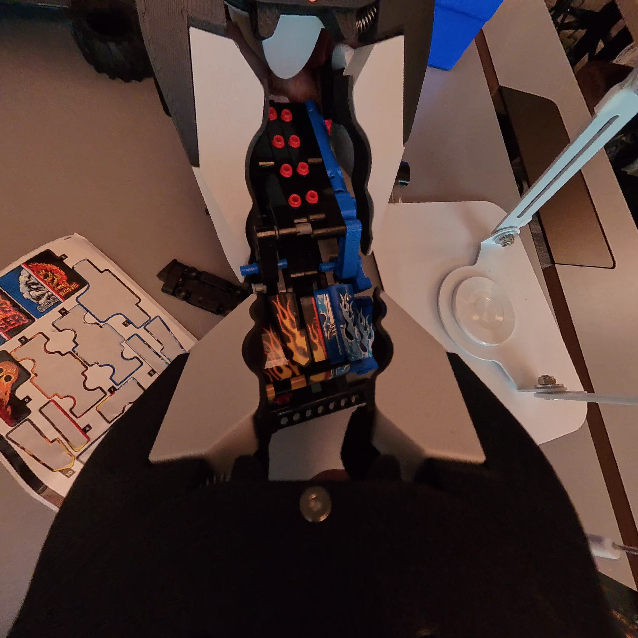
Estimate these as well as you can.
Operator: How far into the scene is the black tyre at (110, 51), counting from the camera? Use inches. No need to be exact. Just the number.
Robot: 8
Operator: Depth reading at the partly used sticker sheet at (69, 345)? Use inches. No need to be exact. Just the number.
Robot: 6
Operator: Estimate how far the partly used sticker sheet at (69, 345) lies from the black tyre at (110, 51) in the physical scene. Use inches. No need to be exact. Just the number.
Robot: 9
